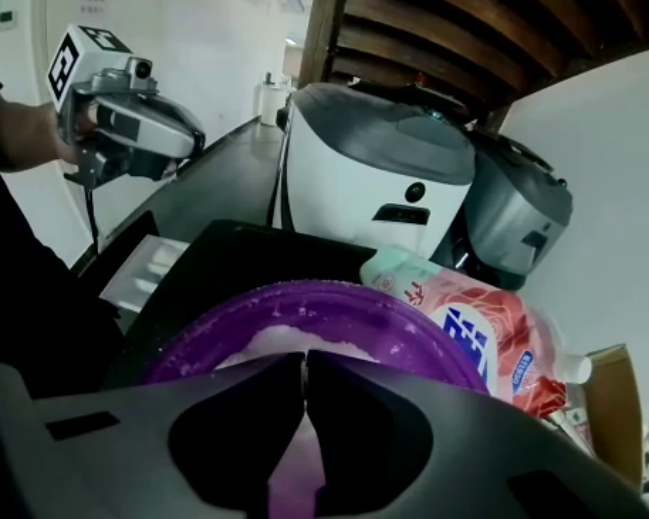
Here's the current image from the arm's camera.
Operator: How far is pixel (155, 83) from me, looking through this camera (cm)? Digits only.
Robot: 14.7
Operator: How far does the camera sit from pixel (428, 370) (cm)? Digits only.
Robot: 12.9
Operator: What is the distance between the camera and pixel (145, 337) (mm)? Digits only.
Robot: 205
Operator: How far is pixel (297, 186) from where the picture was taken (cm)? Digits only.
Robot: 55.0
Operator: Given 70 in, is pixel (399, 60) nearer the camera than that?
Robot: Yes
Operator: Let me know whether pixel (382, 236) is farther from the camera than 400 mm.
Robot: Yes
